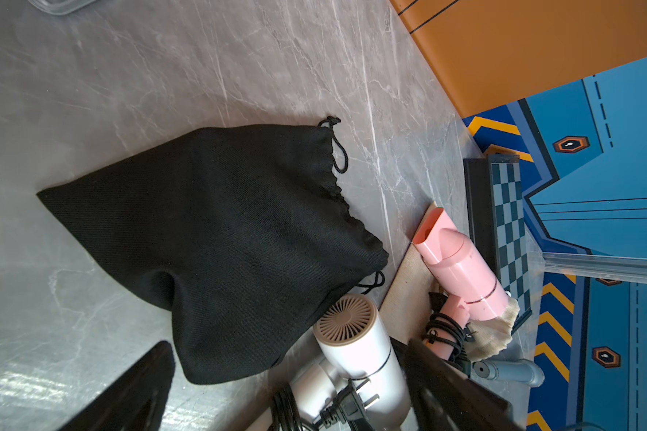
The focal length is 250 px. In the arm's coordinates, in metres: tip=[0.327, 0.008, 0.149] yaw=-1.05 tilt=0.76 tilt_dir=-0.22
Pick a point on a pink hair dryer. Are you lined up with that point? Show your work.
Pink hair dryer: at (478, 298)
Spot straight below the gripper: (216, 296)
Gap right in the image ≈ 0.353 m
Gap up in the image ≈ -0.042 m
Image right, in the arm's axes = (cos(yaw), sin(yaw)) = (cos(-1.05), sin(-1.05)) = (0.498, -0.867)
Image up, in the arm's axes = (-sin(yaw), cos(yaw)) = (0.867, 0.498)
Move = gap right · image right + gap up · image up = 0.353 · (0.498, -0.867) + (-0.042) · (0.867, 0.498) = (0.139, -0.327) m
Target = tip + move = (0.327, 0.008) + (0.139, -0.327) = (0.466, -0.319) m
Distance to move = √(0.139² + (-0.327)²) = 0.355 m
Lined up (within 0.02 m)? 0.355 ≥ 0.02, so no
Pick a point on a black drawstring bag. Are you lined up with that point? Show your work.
Black drawstring bag: at (216, 222)
Spot straight below the gripper: (216, 296)
Gap right in the image ≈ -0.001 m
Gap up in the image ≈ 0.051 m
Image right, in the arm's axes = (cos(yaw), sin(yaw)) = (cos(-1.05), sin(-1.05)) = (0.498, -0.867)
Image up, in the arm's axes = (-sin(yaw), cos(yaw)) = (0.867, 0.498)
Move = gap right · image right + gap up · image up = -0.001 · (0.498, -0.867) + 0.051 · (0.867, 0.498) = (0.044, 0.026) m
Target = tip + move = (0.327, 0.008) + (0.044, 0.026) = (0.371, 0.034) m
Distance to move = √(0.044² + 0.026²) = 0.051 m
Lined up (within 0.02 m)? 0.051 ≥ 0.02, so no
